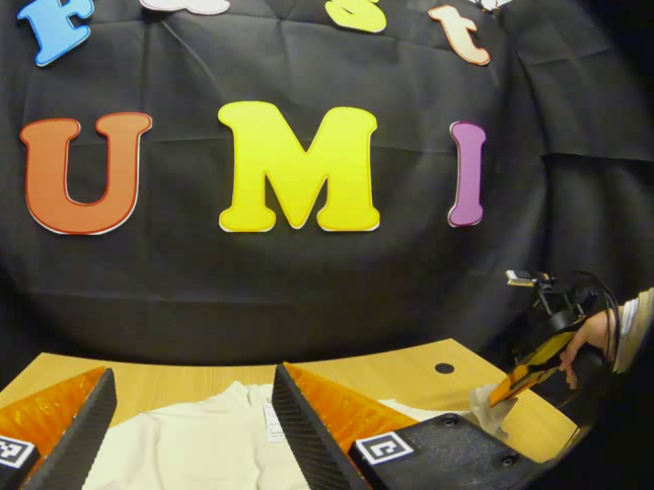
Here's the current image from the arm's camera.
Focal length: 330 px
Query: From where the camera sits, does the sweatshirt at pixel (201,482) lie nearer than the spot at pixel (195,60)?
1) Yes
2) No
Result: 1
